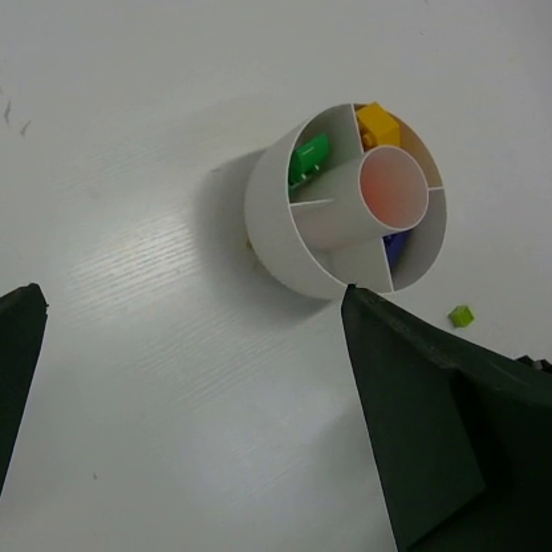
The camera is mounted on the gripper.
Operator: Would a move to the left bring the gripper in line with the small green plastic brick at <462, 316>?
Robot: No.
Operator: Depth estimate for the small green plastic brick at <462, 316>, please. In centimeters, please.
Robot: Roughly 51.0 cm.
